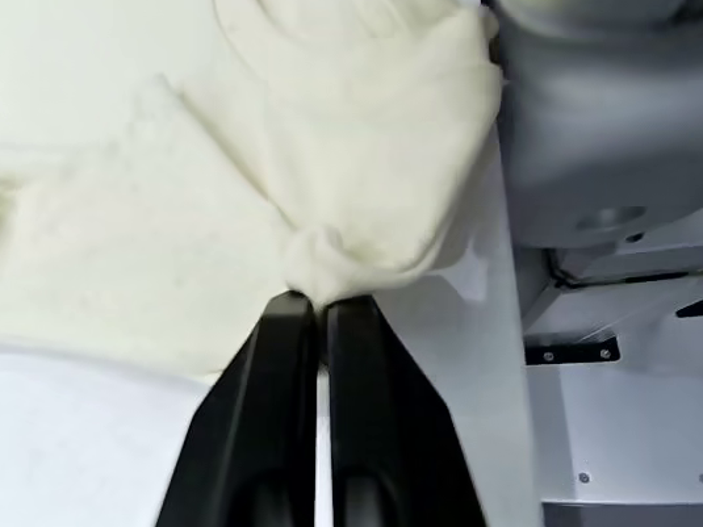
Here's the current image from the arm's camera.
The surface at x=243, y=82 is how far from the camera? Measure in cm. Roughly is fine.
16cm.
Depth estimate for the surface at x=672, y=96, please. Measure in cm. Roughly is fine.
13cm.
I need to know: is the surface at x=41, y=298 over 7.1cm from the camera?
Yes.
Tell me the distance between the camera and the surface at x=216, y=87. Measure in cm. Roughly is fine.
16cm.
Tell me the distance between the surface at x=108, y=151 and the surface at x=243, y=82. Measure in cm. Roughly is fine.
6cm.
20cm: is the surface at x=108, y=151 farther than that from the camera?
No.
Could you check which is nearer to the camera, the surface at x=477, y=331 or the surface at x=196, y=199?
The surface at x=477, y=331.
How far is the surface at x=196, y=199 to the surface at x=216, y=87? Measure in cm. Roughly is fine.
5cm.
